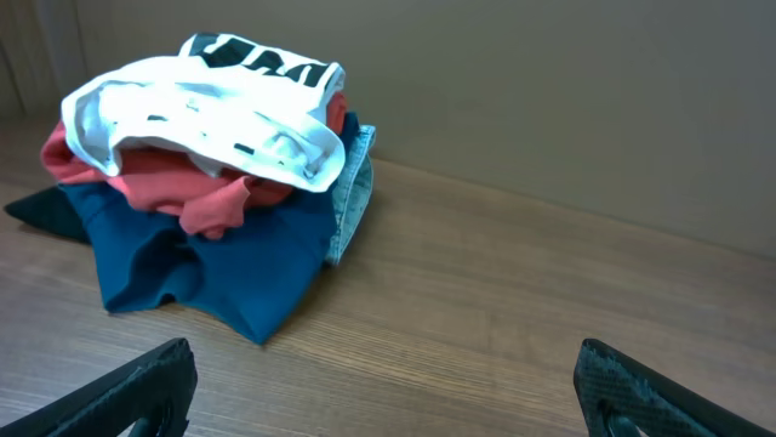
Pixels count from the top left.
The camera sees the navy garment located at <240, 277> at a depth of 30.4 cm.
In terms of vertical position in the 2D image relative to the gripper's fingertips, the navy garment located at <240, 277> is further up.
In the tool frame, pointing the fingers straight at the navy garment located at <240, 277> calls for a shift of 11.4 cm to the left and 10.2 cm down.
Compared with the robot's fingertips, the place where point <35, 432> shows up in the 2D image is lower.
